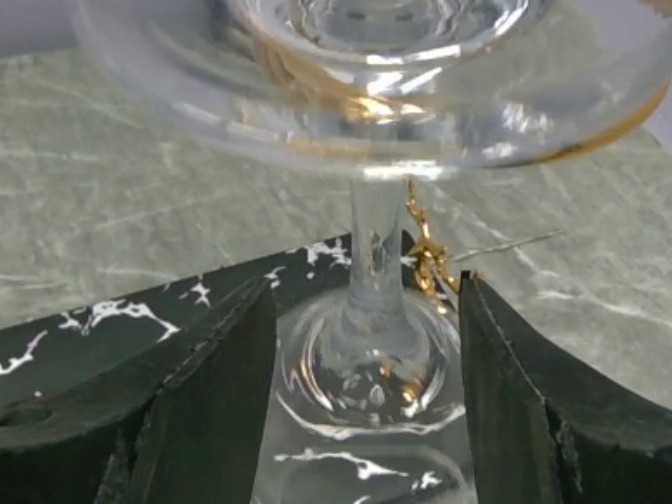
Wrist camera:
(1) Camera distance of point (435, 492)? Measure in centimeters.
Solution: Point (435, 492) is at a depth of 32.1 cm.
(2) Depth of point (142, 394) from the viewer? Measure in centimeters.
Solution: The distance between the camera and point (142, 394) comes out to 8.7 cm.
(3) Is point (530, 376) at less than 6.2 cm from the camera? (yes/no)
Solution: No
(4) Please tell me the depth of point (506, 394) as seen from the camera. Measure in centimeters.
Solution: The scene depth at point (506, 394) is 8.7 cm.
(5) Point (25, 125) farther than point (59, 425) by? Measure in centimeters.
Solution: The extra depth of point (25, 125) over point (59, 425) is 40.2 cm.
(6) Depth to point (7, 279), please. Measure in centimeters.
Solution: The estimated depth of point (7, 279) from the camera is 39.5 cm.
